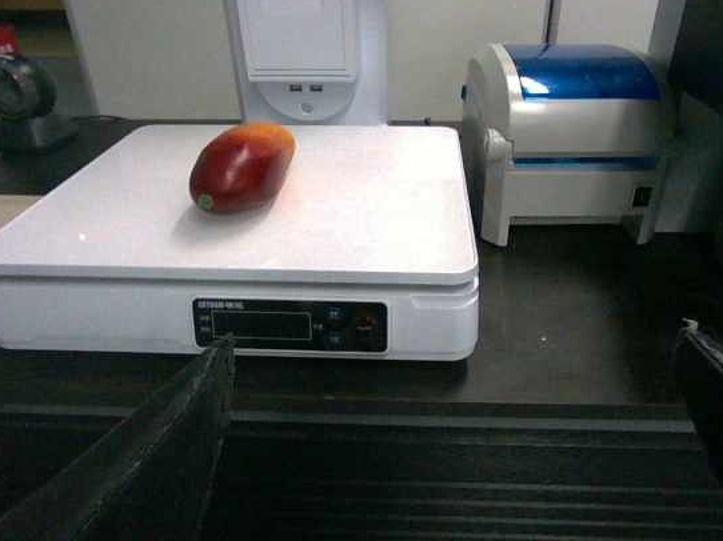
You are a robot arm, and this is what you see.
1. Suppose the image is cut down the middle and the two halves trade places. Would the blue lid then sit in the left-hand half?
yes
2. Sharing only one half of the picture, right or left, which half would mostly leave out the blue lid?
left
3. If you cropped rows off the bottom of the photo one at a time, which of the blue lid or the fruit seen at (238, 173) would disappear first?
the fruit
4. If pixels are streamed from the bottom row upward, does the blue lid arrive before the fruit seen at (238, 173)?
no
